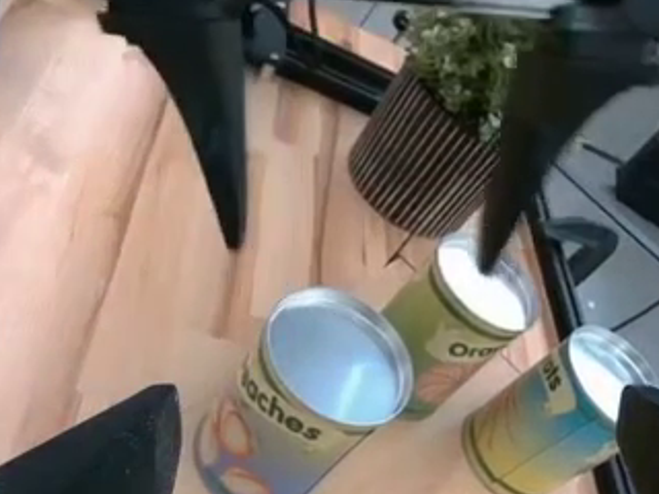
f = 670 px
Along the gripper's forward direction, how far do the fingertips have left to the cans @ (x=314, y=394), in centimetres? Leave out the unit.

14

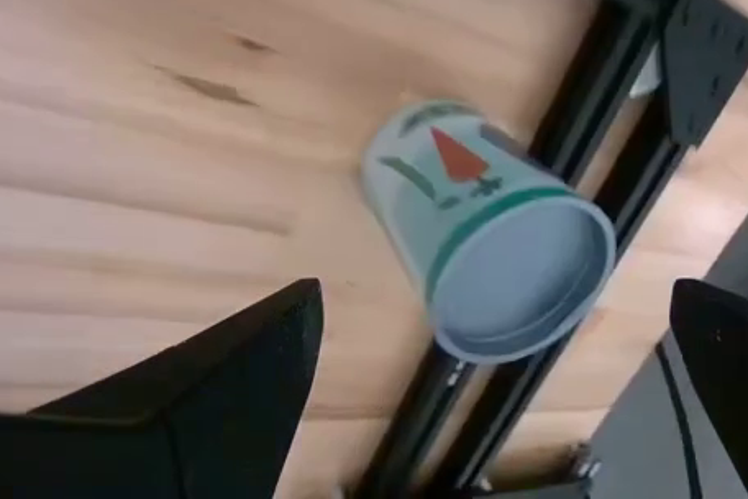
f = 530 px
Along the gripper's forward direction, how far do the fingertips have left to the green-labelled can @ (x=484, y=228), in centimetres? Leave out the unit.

4

